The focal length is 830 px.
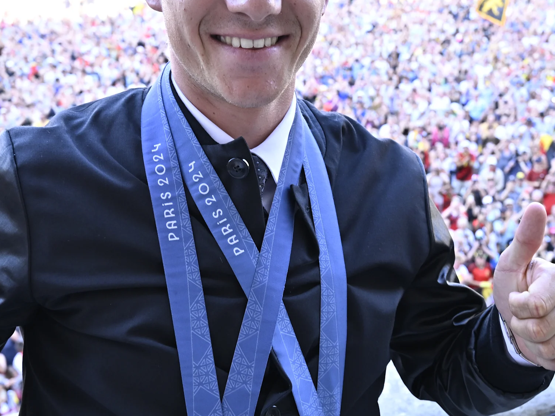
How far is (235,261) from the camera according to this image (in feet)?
3.96

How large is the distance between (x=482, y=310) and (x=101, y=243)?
69 cm

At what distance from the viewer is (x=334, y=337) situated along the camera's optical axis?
1.24m

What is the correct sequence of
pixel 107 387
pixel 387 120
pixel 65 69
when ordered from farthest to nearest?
pixel 65 69, pixel 387 120, pixel 107 387

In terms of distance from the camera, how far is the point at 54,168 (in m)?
1.19

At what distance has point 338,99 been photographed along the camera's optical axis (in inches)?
507

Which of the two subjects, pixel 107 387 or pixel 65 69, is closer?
pixel 107 387

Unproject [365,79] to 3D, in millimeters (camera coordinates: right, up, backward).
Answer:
(1494, 2172, -13922)

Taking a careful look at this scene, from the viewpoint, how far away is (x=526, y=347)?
1239 mm

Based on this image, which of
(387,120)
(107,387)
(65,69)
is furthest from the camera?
(65,69)

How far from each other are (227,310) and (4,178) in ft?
1.17

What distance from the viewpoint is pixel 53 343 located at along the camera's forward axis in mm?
1200

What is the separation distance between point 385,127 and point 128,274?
418 inches

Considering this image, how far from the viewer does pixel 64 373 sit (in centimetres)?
118

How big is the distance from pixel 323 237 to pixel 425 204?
25 centimetres

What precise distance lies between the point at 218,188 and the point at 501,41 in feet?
56.0

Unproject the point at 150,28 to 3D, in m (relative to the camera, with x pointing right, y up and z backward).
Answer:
(-2.93, 4.22, -19.71)

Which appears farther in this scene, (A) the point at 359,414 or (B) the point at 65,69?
(B) the point at 65,69

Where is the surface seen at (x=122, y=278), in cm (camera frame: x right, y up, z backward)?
(-21, -10, -117)

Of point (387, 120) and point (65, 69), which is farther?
point (65, 69)

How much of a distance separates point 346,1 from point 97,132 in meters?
22.0

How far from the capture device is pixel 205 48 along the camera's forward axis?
121cm

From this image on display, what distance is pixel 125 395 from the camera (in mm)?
1164
